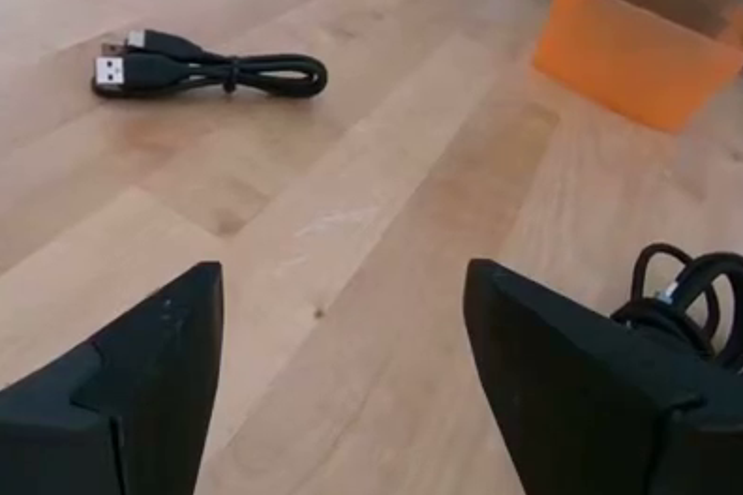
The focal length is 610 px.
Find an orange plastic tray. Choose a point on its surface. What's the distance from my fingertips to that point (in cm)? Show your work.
Where the fingertips would meet: at (340, 295), depth ≈ 11.0 cm
Orange plastic tray: at (648, 34), depth ≈ 38.5 cm
Forward = object depth - fingertip depth = 38.5 - 11.0 = 27.5 cm
Right of the fingertips ≈ 22.3 cm
Down from the fingertips ≈ -11.8 cm
Total distance = √(forward² + right² + down²) = √(27.5² + 22.3² + (-11.8)²) = 37.3 cm
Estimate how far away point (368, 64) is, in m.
0.386
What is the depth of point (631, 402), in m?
0.062
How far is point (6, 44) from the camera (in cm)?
30.7
